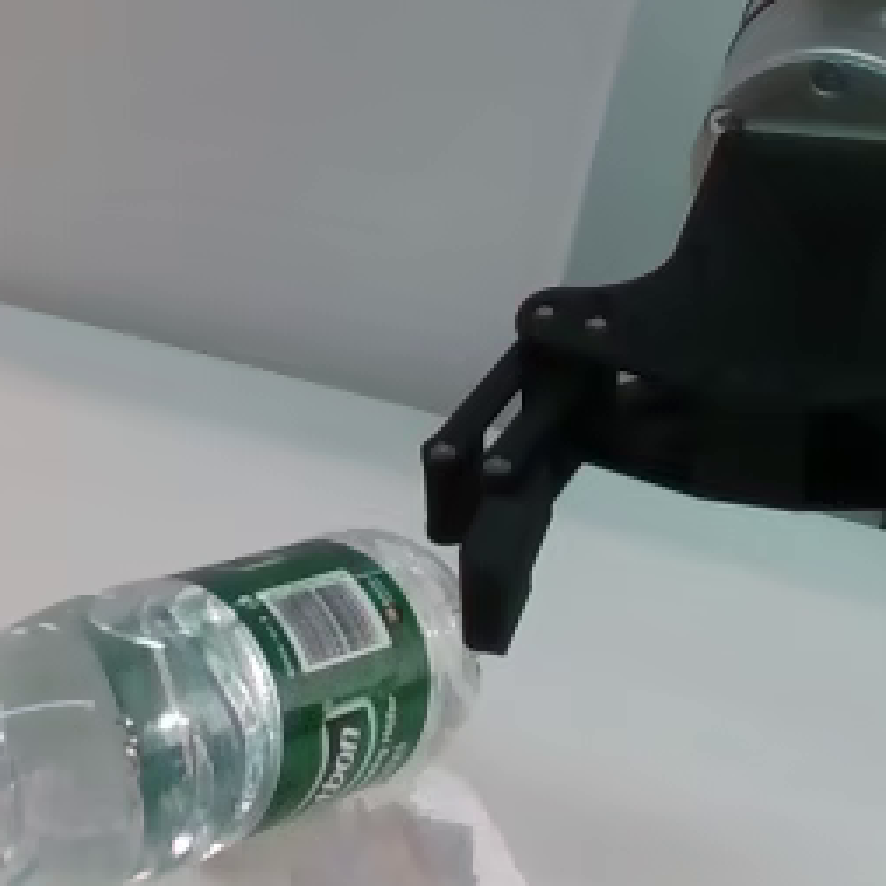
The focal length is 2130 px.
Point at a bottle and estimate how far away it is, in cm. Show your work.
Location: (148, 723)
Opposite edges: (77, 598), (164, 868)
Size in the image = √((164 - 77)² + (868 - 598)²) = 284 px
Actual size ≈ 5.7 cm
Distance from the camera = focal length · actual size / size in the image = 2130 · 5.7 / 284 = 42.8 cm
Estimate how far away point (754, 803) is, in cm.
56.1
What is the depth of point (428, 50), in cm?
81.5
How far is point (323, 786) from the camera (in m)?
0.466
